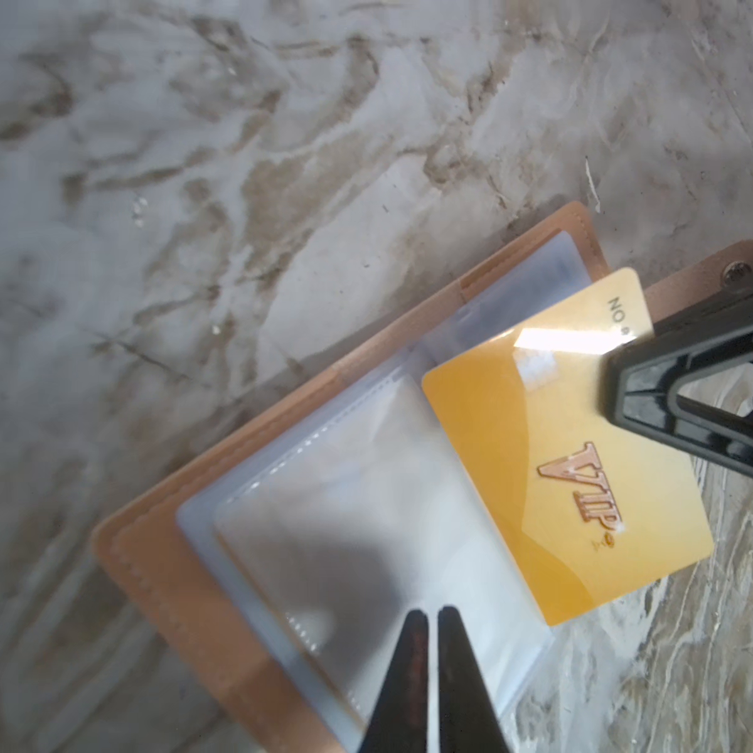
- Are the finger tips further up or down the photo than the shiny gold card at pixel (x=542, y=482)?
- Down
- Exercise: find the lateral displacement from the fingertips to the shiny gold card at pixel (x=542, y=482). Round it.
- 1 inch right
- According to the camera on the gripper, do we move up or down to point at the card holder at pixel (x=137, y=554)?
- Up
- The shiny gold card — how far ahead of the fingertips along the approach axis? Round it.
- 1 inch
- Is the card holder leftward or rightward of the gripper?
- Left
